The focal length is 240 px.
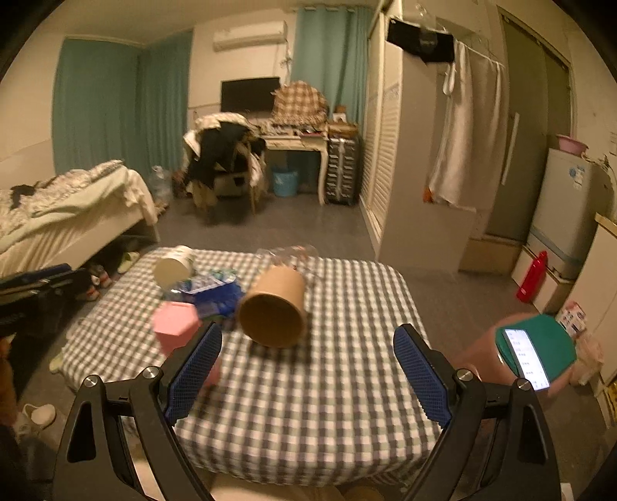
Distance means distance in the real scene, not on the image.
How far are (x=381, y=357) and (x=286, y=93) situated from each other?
2.736m

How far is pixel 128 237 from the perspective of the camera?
1.519 metres

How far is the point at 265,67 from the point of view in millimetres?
2069

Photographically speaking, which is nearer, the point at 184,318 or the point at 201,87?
the point at 184,318

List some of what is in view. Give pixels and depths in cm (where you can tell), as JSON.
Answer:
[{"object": "phone", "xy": [526, 357]}, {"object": "brown paper cup", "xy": [274, 306], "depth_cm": 35.4}, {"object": "green lid", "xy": [552, 339]}]

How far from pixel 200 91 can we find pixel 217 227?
2.041 m

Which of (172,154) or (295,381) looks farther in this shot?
(172,154)

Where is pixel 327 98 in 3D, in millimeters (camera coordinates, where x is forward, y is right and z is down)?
(2210, 208, -1783)

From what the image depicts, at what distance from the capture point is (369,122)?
6.662 feet

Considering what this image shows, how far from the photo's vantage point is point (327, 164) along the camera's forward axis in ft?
7.324

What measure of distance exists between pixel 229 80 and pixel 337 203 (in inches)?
79.07

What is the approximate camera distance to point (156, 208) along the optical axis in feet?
6.830

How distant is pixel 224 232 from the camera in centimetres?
177.6

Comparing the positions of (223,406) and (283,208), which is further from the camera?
(283,208)

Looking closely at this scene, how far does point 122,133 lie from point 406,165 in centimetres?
354.7

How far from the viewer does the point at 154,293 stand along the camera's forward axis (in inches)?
14.51

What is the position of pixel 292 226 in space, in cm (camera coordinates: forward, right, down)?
(194.3, -12.8, -27.1)

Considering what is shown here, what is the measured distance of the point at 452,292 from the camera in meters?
1.245
